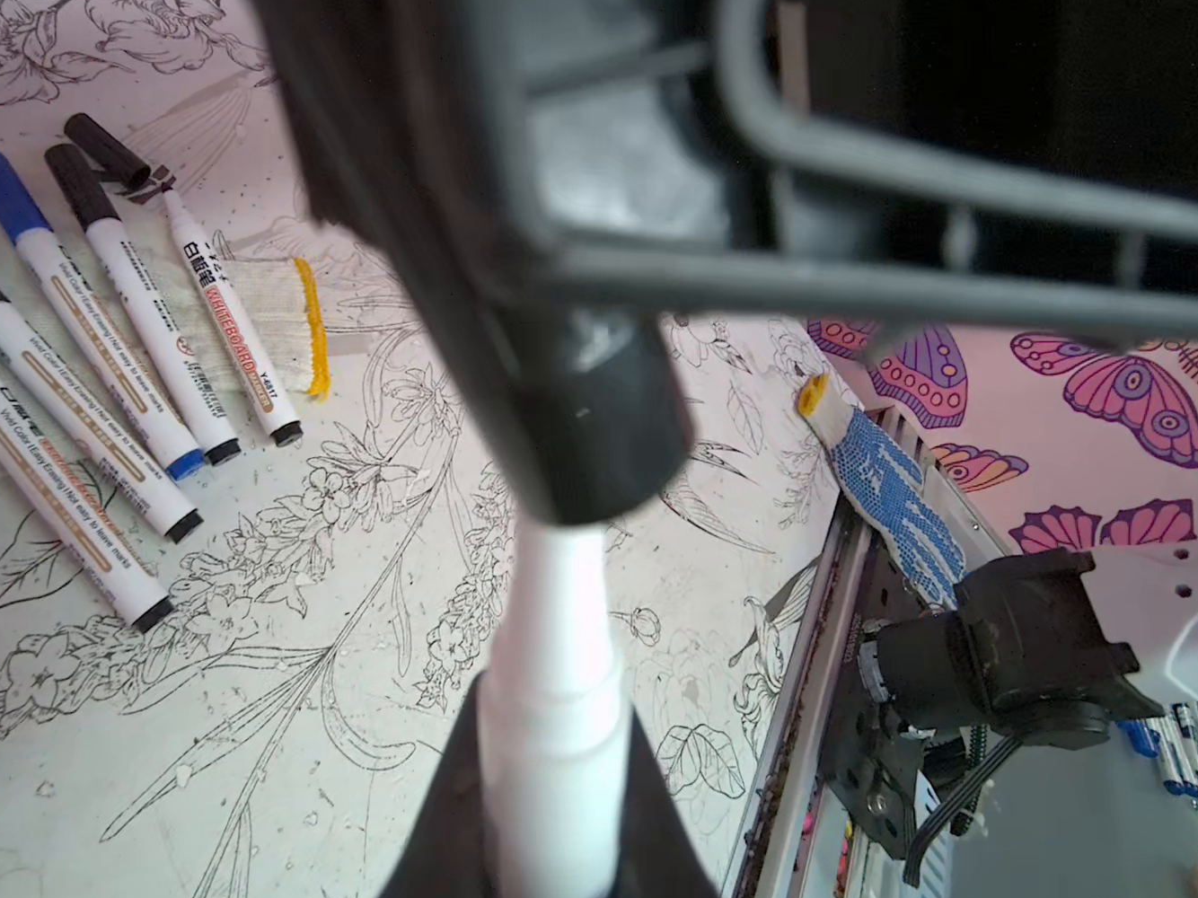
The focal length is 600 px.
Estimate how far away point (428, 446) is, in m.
0.31
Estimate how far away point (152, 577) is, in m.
0.21
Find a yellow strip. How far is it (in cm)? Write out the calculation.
Pixel: (306, 275)
Edge pixels: (307, 262), (320, 399)
Span in pixels = √((320 - 307)² + (399 - 262)²) = 138 px
True span ≈ 6.7 cm
Depth = focal length × true span / span in pixels = 600 × 6.7 / 138 = 29.1 cm
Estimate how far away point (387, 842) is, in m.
0.23
